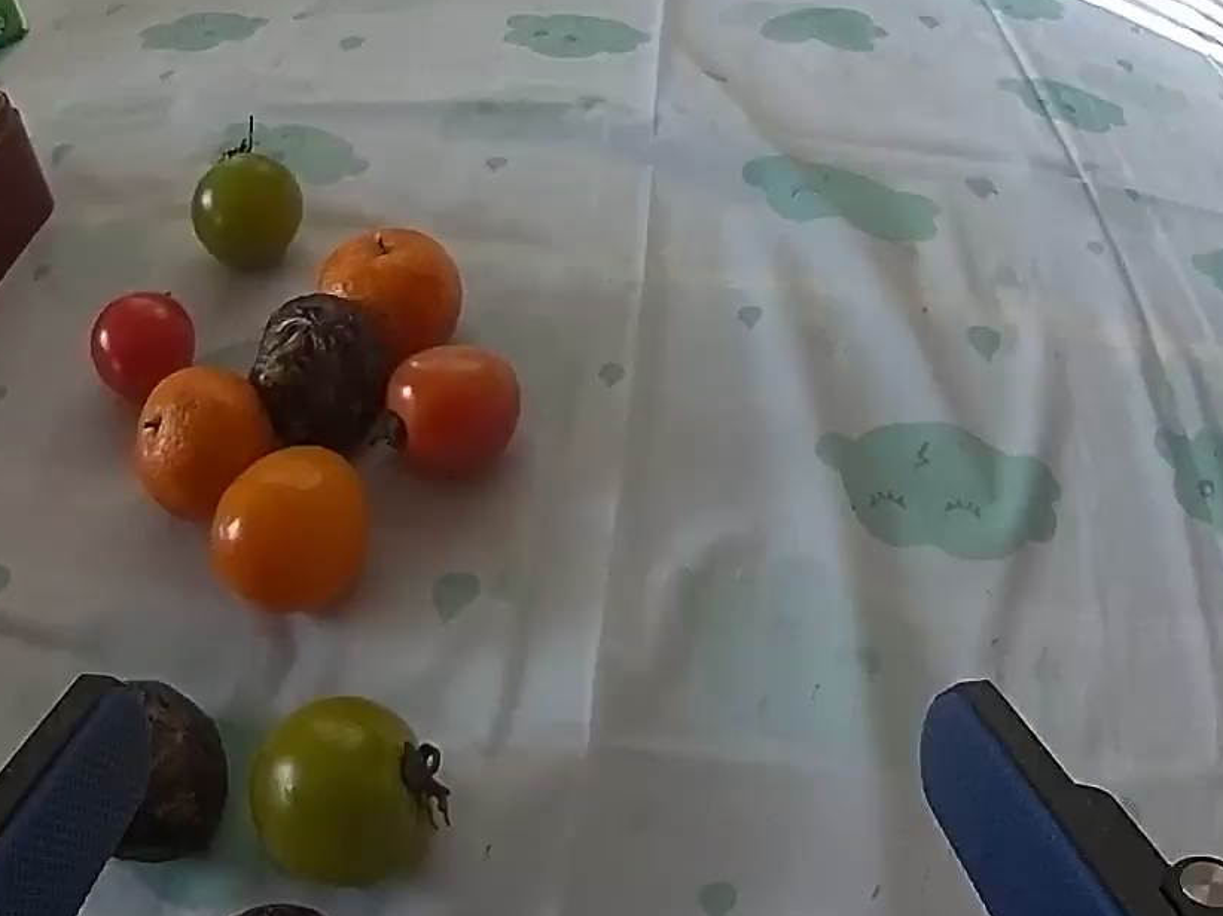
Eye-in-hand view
With the camera unmoved, the horizontal direction the green tomato located at 342,782 must move in to be centred is right.
Vertical direction in the photo, the small red tomato located at 450,399 to the green tomato located at 342,782: down.
